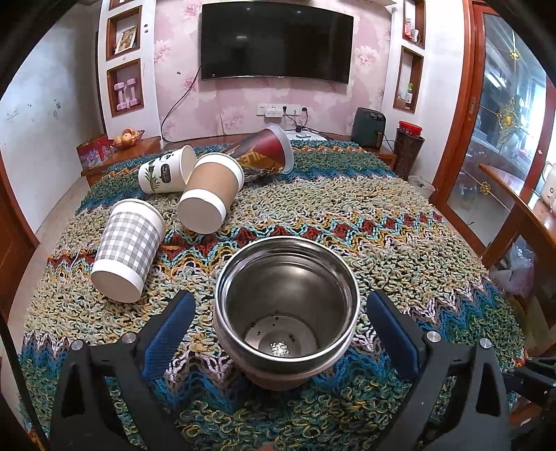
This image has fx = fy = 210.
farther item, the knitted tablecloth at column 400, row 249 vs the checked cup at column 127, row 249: the knitted tablecloth
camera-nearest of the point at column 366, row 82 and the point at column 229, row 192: the point at column 229, row 192
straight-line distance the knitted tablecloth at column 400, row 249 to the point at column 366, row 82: 175 cm
